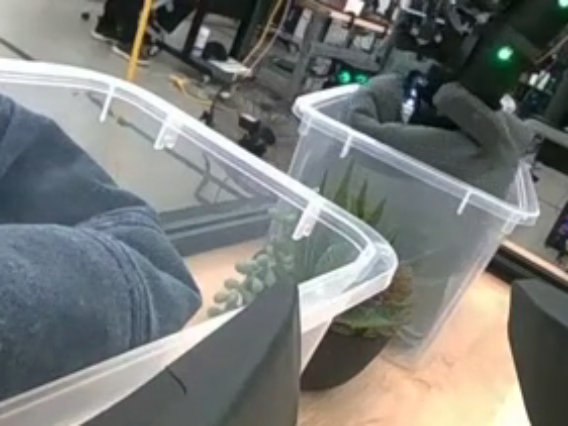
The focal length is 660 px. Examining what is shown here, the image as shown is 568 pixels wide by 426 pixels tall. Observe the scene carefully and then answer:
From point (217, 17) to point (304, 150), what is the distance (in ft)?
15.826

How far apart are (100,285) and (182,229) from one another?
0.495ft

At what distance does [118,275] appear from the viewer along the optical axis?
0.526 ft

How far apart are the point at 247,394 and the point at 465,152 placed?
0.425 meters

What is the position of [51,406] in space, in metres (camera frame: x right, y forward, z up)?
(-0.042, 0.123, -0.035)

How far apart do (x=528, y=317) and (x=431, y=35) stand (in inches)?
16.94

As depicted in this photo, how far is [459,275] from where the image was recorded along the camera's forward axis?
455 millimetres

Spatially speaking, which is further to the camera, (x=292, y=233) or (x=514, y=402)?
(x=514, y=402)

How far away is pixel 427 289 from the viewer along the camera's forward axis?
466 mm

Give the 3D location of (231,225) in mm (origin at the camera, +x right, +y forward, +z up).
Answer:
(-22, 292, -5)

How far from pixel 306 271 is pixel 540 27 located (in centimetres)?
31.8

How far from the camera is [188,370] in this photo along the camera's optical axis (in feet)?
0.249

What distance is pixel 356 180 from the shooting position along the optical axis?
47.2 cm

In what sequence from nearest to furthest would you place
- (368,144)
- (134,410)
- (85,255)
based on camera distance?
(134,410) < (85,255) < (368,144)

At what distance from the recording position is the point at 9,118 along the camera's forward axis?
21.9cm

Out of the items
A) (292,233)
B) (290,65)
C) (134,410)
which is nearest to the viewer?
(134,410)

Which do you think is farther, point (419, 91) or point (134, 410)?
point (419, 91)

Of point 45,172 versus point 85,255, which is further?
point 45,172

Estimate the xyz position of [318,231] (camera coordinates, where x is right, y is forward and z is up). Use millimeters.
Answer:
(15, 272, -7)

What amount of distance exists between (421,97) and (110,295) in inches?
15.60

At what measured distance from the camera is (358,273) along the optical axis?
232 mm

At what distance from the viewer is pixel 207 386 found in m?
0.072

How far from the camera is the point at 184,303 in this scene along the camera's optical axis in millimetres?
188
